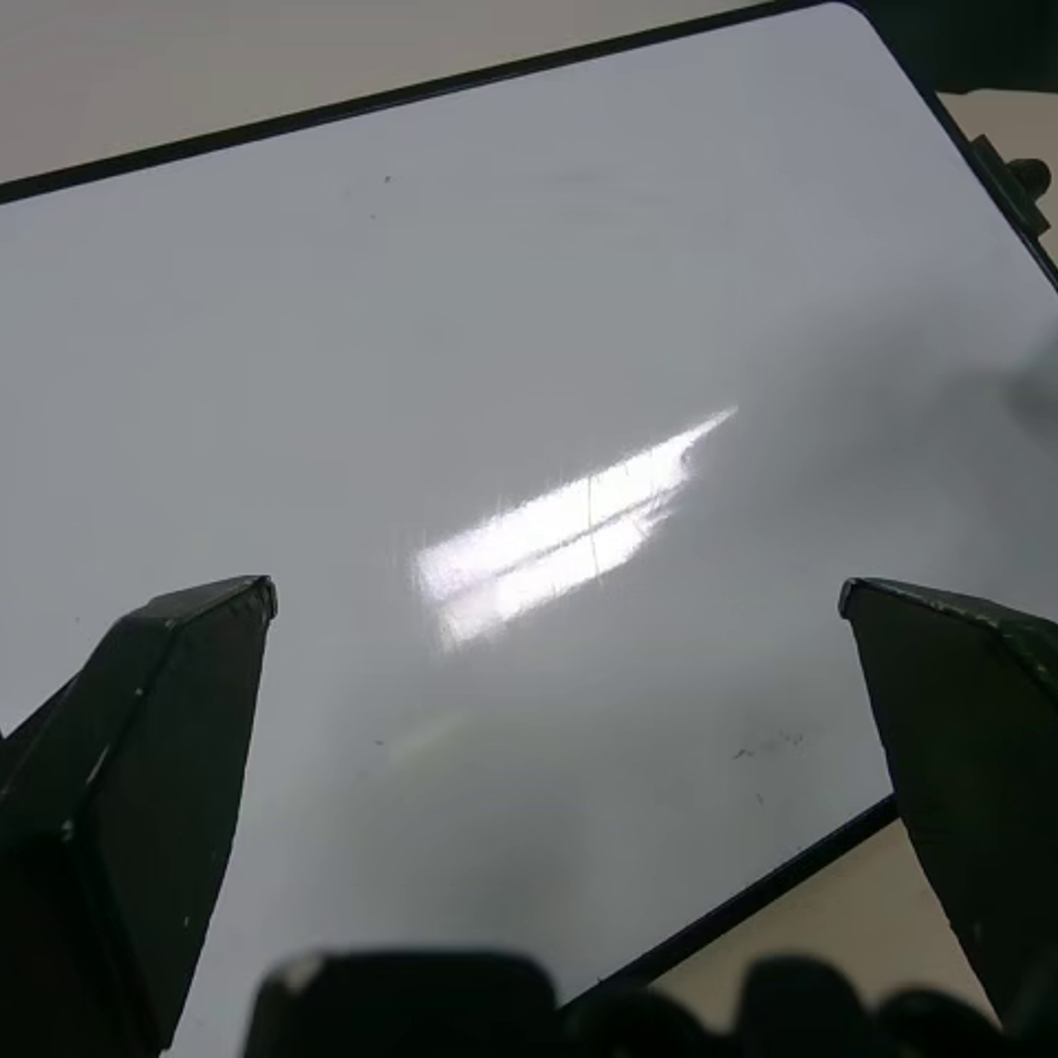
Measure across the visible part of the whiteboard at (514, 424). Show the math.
Physical span ≈ 19.3 cm
Edges: (377, 112), (724, 900)
Apparent span = √((724 − 377)² + (900 − 112)²) = 861 px
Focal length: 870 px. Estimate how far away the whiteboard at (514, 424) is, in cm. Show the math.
Distance = focal length × physical span / apparent span = 870 × 19.3 / 861 = 19.5 cm
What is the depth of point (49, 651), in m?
0.156
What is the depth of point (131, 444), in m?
0.171
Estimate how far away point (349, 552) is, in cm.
17.2
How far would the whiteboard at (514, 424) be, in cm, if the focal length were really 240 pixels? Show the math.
Distance = focal length × physical span / apparent span = 240 × 19.3 / 861 = 5.4 cm
